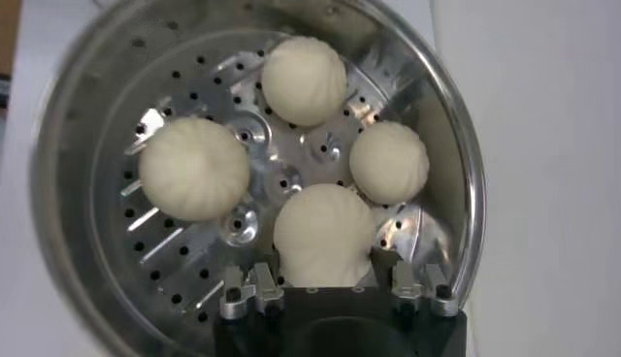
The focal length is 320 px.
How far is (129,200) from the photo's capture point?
0.769 feet

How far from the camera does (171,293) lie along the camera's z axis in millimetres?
232

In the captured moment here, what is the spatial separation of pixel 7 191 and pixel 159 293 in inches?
9.57

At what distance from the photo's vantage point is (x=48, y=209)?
0.162 m

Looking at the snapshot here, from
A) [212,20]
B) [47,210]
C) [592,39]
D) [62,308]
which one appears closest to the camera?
[47,210]

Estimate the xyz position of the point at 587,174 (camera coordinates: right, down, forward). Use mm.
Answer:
(397, -15, 457)

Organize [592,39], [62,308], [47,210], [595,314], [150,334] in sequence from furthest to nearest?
[592,39] > [595,314] > [62,308] > [150,334] > [47,210]

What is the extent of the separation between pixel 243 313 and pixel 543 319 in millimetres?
442

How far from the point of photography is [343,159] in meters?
0.298

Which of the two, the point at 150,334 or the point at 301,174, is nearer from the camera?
the point at 150,334

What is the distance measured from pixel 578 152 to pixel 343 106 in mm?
386

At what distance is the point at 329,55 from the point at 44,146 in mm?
200

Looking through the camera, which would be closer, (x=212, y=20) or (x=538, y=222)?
(x=212, y=20)

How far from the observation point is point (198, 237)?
246 millimetres

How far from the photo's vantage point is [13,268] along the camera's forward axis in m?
0.321

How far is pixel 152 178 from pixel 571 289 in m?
0.520

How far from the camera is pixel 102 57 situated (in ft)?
0.630

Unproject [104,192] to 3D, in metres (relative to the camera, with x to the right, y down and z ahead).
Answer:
(-0.148, 0.006, 0.224)

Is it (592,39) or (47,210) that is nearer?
(47,210)

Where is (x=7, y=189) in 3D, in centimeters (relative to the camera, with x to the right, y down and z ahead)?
(-32.0, 0.5, 33.1)

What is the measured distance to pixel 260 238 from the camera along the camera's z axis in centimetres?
27.1

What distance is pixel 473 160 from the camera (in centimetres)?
26.4

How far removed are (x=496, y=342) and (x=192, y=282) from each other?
456mm
